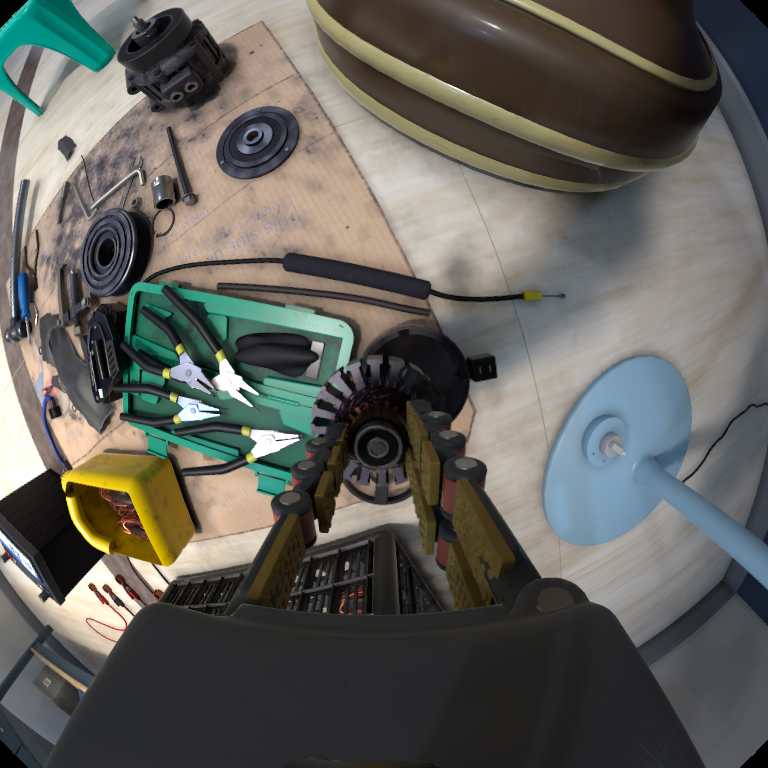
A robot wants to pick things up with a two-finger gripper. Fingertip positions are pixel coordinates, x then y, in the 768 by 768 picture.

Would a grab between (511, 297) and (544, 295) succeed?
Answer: No

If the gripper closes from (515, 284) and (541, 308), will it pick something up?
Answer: No

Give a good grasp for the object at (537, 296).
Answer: [[524, 281], [524, 310]]

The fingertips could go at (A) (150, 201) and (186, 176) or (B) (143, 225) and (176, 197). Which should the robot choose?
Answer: A

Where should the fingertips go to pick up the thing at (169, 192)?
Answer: [[148, 202], [191, 184]]

